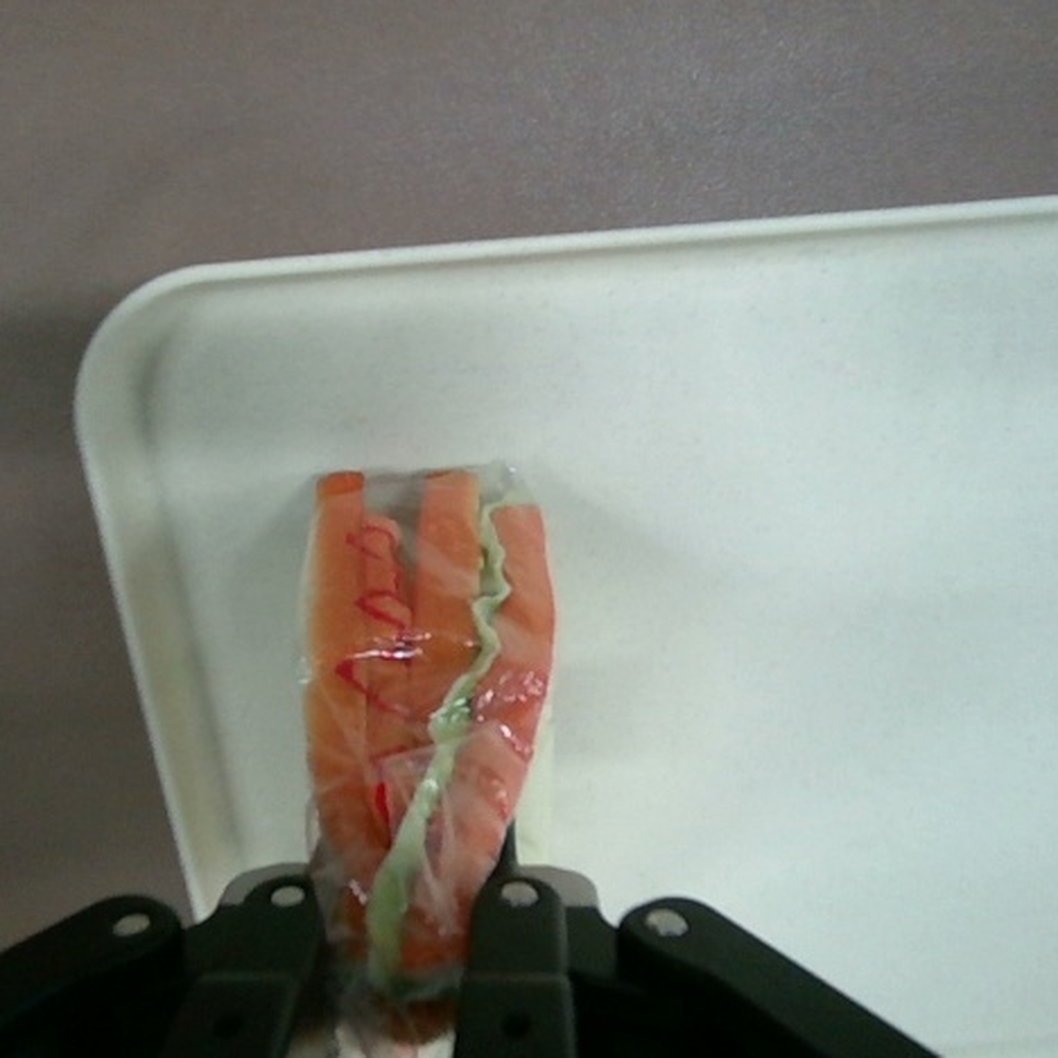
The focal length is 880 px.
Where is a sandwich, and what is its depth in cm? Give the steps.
Pixel: (426, 672)
Endpoints: (308, 756), (528, 765)
Apparent size = √((528 - 308)² + (765 - 756)²) = 220 px
Real size ≈ 3.4 cm
Depth = focal length · real size / apparent size = 880 · 3.4 / 220 = 13.6 cm
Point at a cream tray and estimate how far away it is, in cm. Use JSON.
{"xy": [848, 559], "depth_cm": 21.8}
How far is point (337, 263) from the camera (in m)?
0.19
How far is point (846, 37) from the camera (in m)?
0.18
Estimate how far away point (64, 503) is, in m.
0.21
